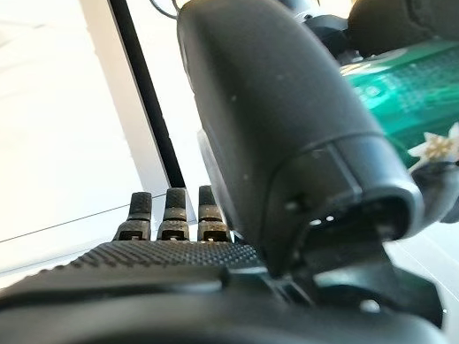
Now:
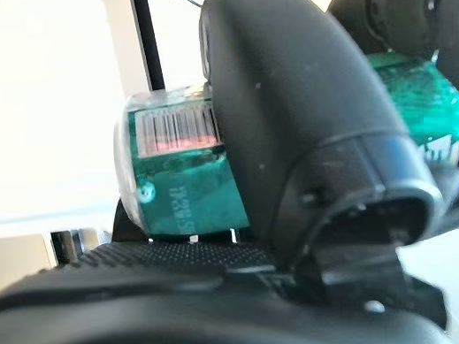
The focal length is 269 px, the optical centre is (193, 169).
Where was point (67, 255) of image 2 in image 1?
hidden
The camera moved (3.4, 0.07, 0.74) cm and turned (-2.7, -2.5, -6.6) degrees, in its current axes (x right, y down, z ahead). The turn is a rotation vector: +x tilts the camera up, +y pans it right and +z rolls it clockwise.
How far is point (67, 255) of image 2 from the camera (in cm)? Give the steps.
Match in image 1: hidden, so can't triangulate
Estimated depth ≈ 48.2 cm
